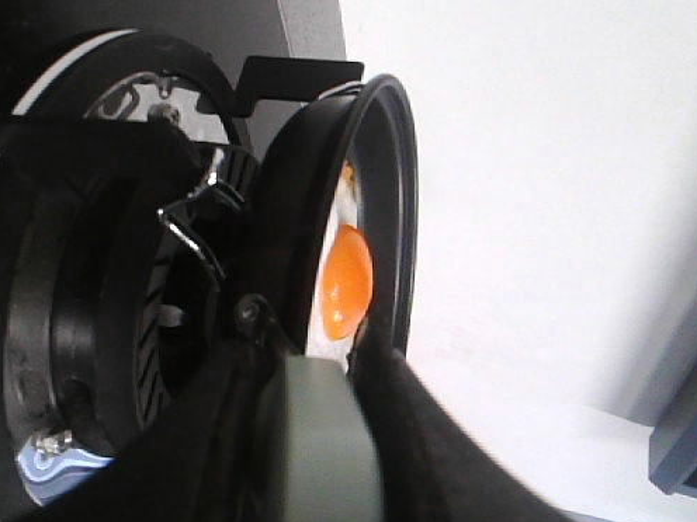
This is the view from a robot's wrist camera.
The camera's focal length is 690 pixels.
camera to point (597, 114) distance pls
Reply in plain English. Answer: From the viewpoint of this photo, point (597, 114) is 46.7 cm away.
Need depth of point (474, 343) from the camera. Reply in plain English. Answer: The scene depth at point (474, 343) is 76.7 cm.
Camera distance of point (388, 13)? Reply in plain English. Answer: Point (388, 13) is at a depth of 44.1 cm.
